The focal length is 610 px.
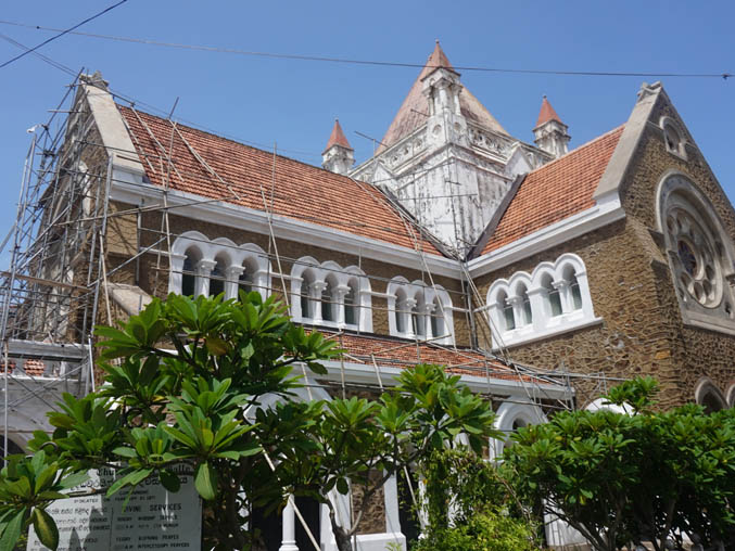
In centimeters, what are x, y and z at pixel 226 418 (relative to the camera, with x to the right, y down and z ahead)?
(-95, 96, 404)

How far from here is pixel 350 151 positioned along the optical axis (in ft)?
85.0

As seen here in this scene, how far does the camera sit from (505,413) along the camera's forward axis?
1220 cm

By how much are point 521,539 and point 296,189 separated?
36.0 feet

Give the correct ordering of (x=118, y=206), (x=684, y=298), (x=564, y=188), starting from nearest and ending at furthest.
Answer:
(x=118, y=206)
(x=684, y=298)
(x=564, y=188)

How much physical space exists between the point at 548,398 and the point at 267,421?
33.1ft

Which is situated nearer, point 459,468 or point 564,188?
point 459,468

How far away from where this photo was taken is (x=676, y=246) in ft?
50.8

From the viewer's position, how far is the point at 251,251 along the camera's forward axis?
42.0ft

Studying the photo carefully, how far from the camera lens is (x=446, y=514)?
7.44m

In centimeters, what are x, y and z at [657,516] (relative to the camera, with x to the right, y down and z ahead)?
(472, 394, 999)

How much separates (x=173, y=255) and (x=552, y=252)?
9144mm

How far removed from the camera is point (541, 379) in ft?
45.0

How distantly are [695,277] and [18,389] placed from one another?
50.4 feet

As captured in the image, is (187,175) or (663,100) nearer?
(187,175)

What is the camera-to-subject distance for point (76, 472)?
414cm

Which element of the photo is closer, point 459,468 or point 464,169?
point 459,468

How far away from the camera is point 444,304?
53.1 feet

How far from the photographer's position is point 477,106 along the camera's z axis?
23.5m

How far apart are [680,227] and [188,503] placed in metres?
15.3

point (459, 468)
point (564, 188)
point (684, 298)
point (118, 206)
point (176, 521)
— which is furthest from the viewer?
point (564, 188)

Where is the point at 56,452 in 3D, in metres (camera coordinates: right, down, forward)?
(-2.22, 1.27, 4.28)

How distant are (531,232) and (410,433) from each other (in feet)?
34.0
